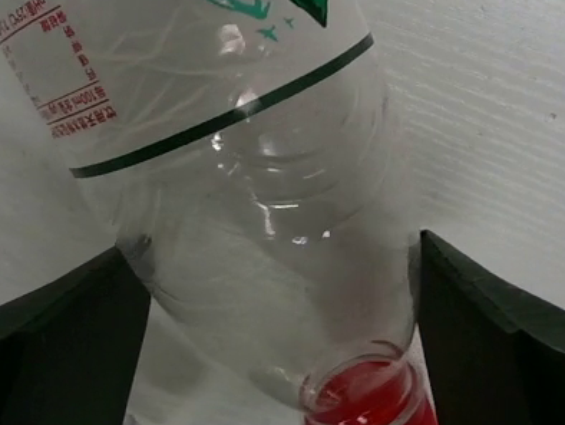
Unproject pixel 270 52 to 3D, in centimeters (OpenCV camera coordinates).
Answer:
(-0.2, -3.0, 10.3)

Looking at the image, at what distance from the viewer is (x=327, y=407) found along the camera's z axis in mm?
134

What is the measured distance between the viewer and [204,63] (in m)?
0.100

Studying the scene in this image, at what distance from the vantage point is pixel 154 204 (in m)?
0.112

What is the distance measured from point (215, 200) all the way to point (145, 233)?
0.058 ft

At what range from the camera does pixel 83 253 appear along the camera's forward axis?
169 millimetres

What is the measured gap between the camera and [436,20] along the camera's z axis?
135 mm

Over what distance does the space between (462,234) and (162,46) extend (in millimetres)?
99

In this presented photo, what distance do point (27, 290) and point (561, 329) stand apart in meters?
0.150

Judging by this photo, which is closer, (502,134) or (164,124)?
(164,124)

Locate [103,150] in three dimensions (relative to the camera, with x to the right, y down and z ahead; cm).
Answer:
(-3.3, -1.2, 10.7)

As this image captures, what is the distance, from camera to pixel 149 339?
0.179m

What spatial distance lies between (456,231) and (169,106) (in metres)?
0.092

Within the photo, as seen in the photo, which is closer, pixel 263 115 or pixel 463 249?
pixel 263 115

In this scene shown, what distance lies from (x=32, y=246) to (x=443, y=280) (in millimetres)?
119

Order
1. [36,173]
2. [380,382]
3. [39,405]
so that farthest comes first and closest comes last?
[36,173], [380,382], [39,405]

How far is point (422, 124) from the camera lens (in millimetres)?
146

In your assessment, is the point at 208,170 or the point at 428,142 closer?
the point at 208,170

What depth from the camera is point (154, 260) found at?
0.398ft

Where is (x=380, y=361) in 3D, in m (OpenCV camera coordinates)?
(0.023, 0.034, 0.133)

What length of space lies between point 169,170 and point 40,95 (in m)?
0.028

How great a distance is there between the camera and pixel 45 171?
0.159 m

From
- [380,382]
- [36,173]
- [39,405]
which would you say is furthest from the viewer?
[36,173]
